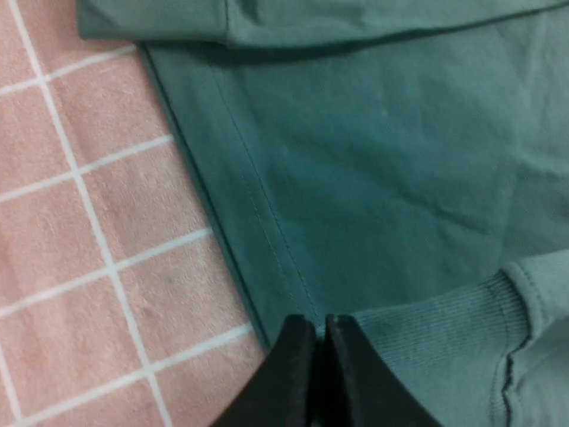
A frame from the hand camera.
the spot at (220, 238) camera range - 8.4 in.
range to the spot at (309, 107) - 8.8 in.
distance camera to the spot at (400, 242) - 8.5 in.
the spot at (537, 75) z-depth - 8.8 in.
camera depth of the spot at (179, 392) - 8.1 in.
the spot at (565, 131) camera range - 8.7 in.
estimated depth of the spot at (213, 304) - 8.3 in.
